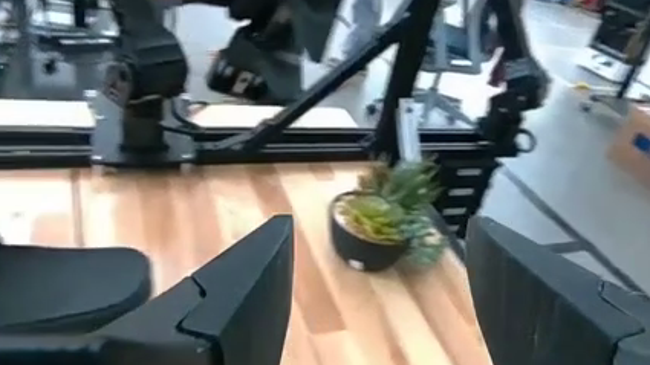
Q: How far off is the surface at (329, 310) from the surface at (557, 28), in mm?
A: 5503 millimetres
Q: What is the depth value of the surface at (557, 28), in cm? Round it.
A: Approximately 510 centimetres.
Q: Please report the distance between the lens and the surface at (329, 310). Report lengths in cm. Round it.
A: Roughly 53 centimetres.
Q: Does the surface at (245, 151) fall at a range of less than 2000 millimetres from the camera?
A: Yes
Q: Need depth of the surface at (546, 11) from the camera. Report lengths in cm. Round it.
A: It's about 511 centimetres away.
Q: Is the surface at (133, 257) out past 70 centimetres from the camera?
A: No
